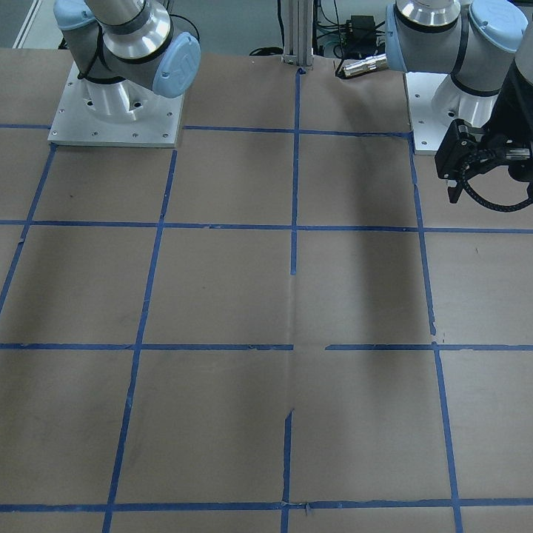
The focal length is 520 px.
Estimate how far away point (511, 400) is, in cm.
82.7
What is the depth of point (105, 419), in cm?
78.1
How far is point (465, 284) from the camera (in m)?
0.932
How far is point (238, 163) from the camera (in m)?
1.039
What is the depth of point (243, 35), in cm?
227.3
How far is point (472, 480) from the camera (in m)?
0.763
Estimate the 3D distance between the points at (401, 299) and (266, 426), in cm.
31.4
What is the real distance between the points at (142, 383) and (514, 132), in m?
0.653
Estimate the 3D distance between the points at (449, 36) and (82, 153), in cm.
74.7
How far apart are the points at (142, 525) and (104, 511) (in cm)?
5.9
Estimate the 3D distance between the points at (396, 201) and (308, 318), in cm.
30.4
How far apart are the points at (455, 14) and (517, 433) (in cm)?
71.3
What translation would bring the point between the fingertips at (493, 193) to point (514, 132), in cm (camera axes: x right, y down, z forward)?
-1.7, -3.7, -11.8
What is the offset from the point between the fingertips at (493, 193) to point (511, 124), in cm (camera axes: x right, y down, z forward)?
-2.1, -4.3, -12.0
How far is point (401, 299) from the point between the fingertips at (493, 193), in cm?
35.8
